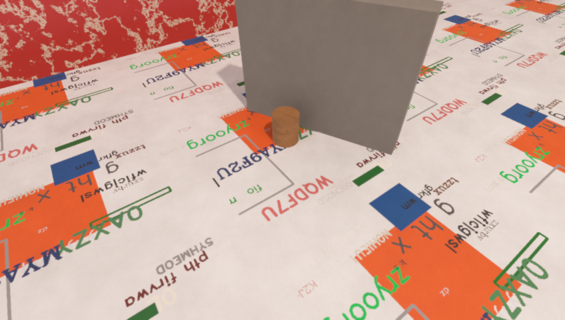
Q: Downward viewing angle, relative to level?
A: 44 degrees.
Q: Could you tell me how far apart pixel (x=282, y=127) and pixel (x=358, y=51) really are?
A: 4 in.
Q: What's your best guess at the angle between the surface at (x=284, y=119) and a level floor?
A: 1 degree.
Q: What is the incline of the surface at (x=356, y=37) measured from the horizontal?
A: 90 degrees.
